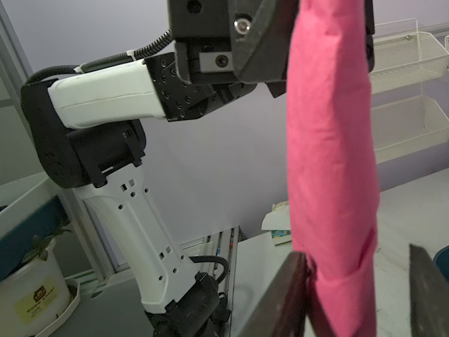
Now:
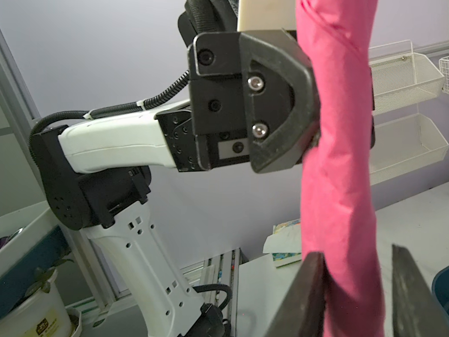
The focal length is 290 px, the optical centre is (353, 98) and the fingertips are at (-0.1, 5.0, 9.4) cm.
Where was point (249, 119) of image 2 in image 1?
[231, 15]
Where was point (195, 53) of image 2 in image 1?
out of view
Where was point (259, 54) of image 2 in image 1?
out of view
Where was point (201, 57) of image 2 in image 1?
out of view
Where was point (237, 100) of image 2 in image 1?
[220, 2]
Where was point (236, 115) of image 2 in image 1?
[218, 20]
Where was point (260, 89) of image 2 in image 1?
out of view
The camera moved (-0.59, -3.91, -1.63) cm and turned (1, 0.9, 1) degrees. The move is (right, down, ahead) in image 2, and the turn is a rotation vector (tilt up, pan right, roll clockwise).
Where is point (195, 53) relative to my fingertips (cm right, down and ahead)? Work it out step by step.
In image 1: out of view, so can't triangulate
Estimated depth ≈ 14.1 cm
Right of the camera ≈ -7.7 cm
Down from the camera ≈ -2.0 cm
From the fingertips = (right, down, depth) - fingertips = (-7.7, -2.0, 14.1) - (-0.1, 5.0, 9.4) = (-7.6, -7.0, 4.7) cm
Between the fingers? no
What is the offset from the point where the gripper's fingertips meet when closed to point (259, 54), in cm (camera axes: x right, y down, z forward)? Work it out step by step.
In image 1: out of view, so can't triangulate
Estimated depth ≈ 12.8 cm
Right of the camera ≈ -4.2 cm
Down from the camera ≈ -1.8 cm
From the fingertips = (right, down, depth) - fingertips = (-4.2, -1.8, 12.8) - (-0.1, 5.0, 9.4) = (-4.1, -6.8, 3.4) cm
Between the fingers? no
